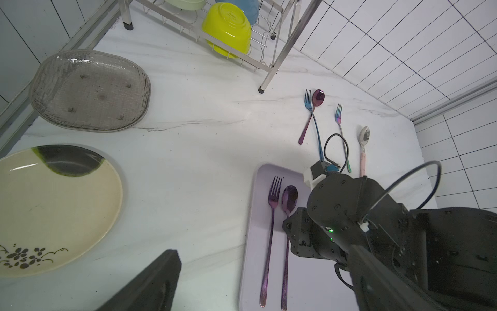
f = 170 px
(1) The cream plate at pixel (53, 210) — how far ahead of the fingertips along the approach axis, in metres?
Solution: 0.111 metres.
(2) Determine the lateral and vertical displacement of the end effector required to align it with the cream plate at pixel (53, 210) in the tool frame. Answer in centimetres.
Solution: Left by 26.2 centimetres, then down by 7.4 centimetres.
